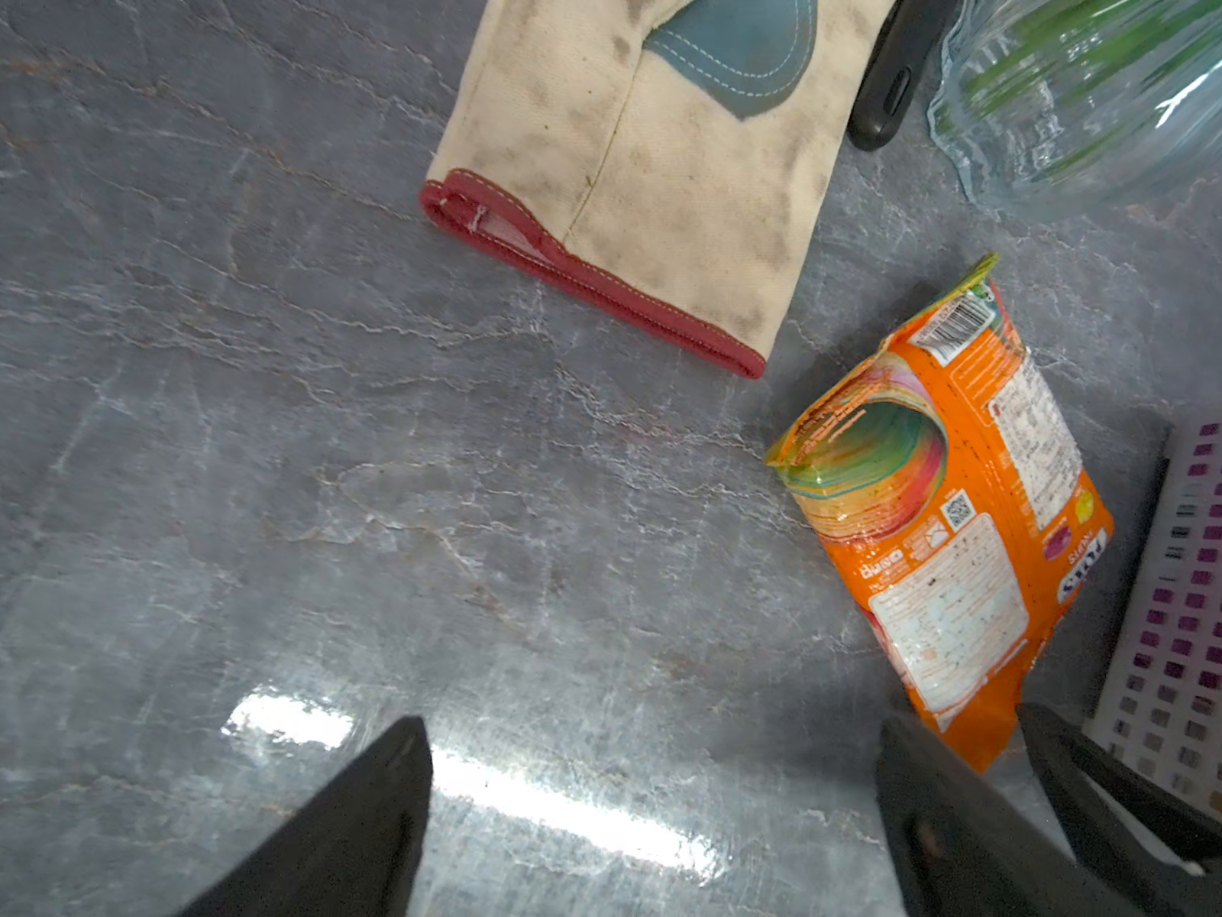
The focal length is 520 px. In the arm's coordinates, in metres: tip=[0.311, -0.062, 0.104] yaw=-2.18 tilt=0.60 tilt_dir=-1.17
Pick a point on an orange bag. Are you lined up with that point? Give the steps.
Orange bag: at (929, 466)
Going straight down, the gripper lands at: (561, 612)
Error right in the picture ≈ 0.134 m
Error up in the picture ≈ 0.048 m
Picture right, in the arm's axes = (cos(yaw), sin(yaw)) = (cos(-2.18), sin(-2.18)) = (-0.572, -0.820)
Picture up, in the arm's axes = (-sin(yaw), cos(yaw)) = (0.820, -0.572)
Move = error right · picture right + error up · picture up = 0.134 · (-0.572, -0.820) + 0.048 · (0.820, -0.572) = (-0.037, -0.137) m
Goal = tip + move = (0.311, -0.062) + (-0.037, -0.137) = (0.274, -0.199) m
Length of the move = √((-0.037)² + (-0.137)²) = 0.142 m
Lined up (within 0.02 m)? 0.142 ≥ 0.02, so no
